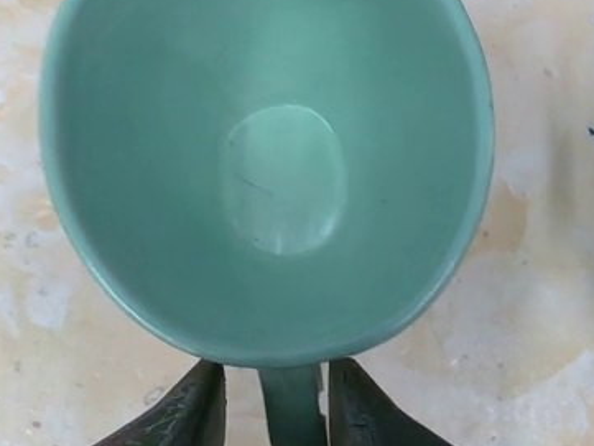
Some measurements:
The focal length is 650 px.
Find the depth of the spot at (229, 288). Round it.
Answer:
It's about 15 centimetres away.
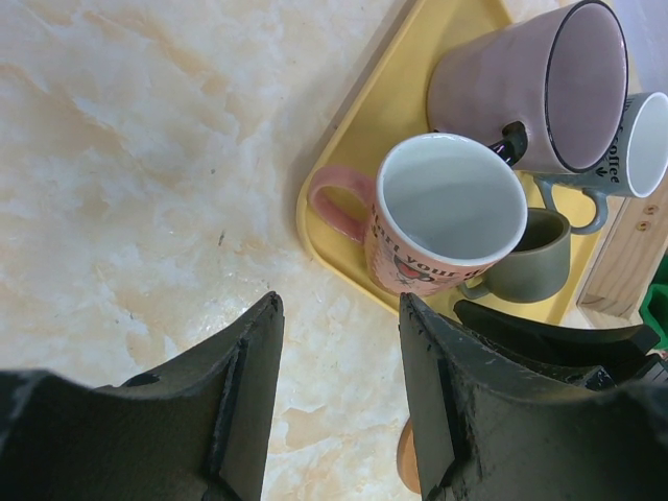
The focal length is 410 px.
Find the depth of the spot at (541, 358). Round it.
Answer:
It's about 25 centimetres away.
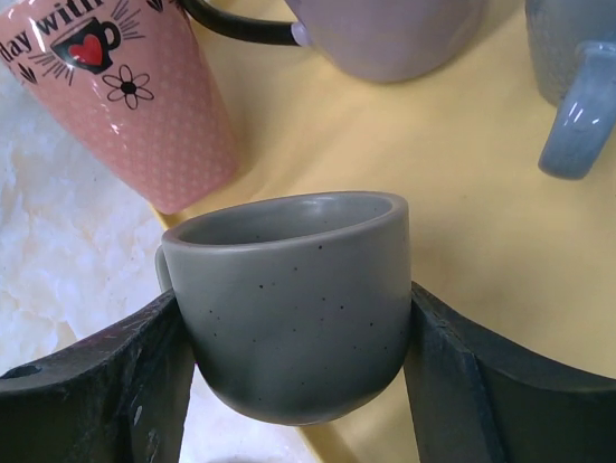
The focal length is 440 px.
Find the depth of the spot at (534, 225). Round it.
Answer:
It's about 17 centimetres away.
